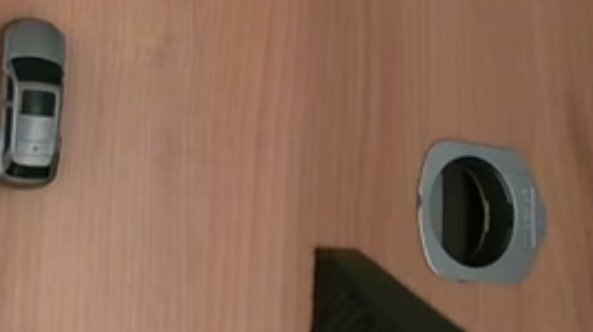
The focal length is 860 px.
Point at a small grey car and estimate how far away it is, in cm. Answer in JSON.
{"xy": [29, 45], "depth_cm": 34.1}
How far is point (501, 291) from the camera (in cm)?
43.0
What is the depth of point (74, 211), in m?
0.353
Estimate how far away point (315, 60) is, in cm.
41.3
